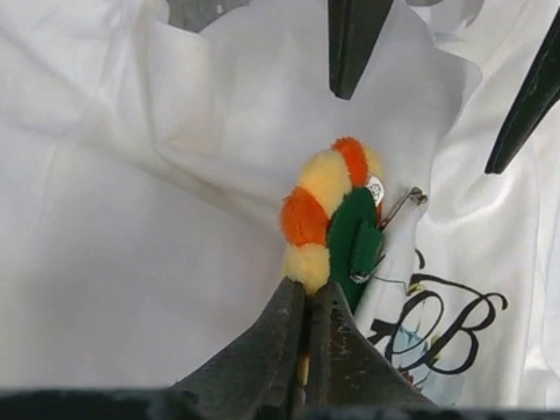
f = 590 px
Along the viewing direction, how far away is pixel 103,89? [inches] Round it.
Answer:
9 in.
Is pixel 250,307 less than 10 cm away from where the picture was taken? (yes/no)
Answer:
No.
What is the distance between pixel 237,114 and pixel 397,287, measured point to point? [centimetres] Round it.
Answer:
12 cm.
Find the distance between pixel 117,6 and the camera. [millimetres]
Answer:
259 mm.
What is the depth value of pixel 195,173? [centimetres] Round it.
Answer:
24 cm.
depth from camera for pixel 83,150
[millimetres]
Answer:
231 mm.
